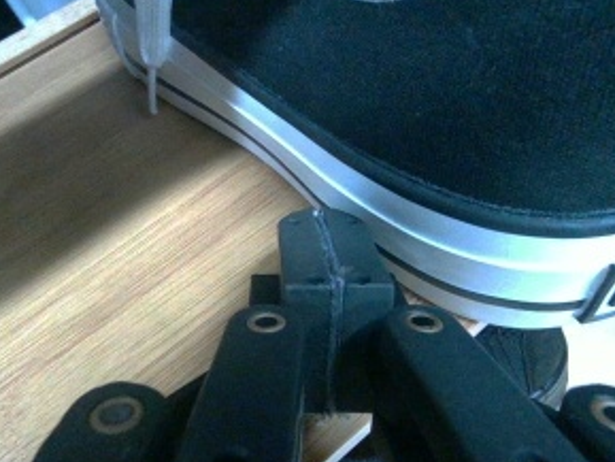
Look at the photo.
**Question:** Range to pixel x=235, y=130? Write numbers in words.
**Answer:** six inches

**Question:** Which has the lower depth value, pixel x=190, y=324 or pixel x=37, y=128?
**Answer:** pixel x=190, y=324

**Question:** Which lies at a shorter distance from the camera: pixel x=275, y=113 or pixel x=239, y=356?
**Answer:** pixel x=239, y=356

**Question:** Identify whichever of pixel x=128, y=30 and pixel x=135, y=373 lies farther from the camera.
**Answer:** pixel x=128, y=30

